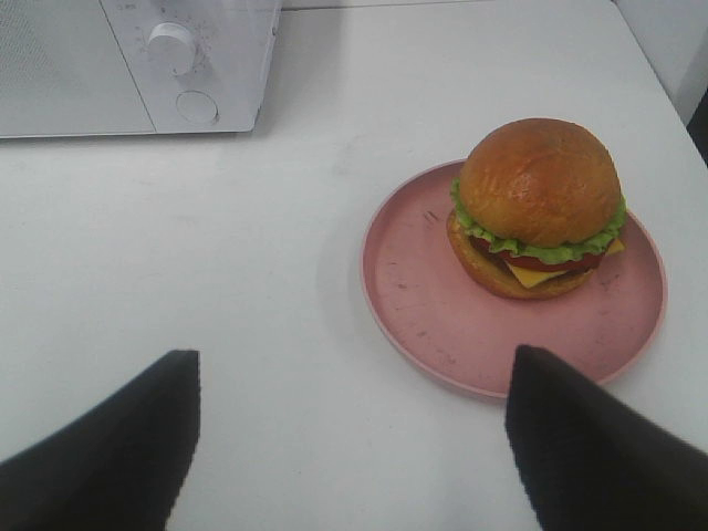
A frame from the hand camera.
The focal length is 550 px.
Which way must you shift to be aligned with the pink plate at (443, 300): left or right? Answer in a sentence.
The side of the gripper that the pink plate at (443, 300) is on is the right.

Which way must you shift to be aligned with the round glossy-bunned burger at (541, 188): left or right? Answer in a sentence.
The side of the gripper that the round glossy-bunned burger at (541, 188) is on is the right.

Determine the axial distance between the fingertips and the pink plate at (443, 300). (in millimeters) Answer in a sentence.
The forward distance from the fingertips along the tool axis to the pink plate at (443, 300) is 253 millimeters.

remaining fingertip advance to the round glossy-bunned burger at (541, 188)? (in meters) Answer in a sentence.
The along-axis distance from the fingertips to the round glossy-bunned burger at (541, 188) works out to 0.216 meters.

